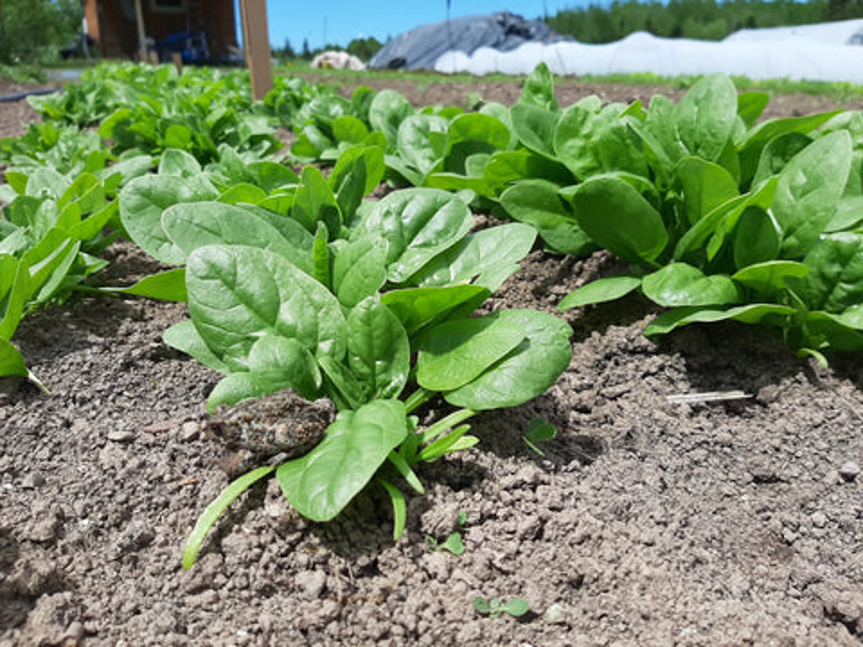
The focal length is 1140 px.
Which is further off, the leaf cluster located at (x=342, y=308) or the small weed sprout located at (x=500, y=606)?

The leaf cluster

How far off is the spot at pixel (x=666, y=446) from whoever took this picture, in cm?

63 cm

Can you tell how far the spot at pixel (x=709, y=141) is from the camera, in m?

0.72 m

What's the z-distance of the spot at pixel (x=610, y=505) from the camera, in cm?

58 cm

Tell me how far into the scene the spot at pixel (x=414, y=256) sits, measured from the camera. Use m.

0.64 m

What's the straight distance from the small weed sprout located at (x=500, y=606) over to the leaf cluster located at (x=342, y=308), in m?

0.19 m

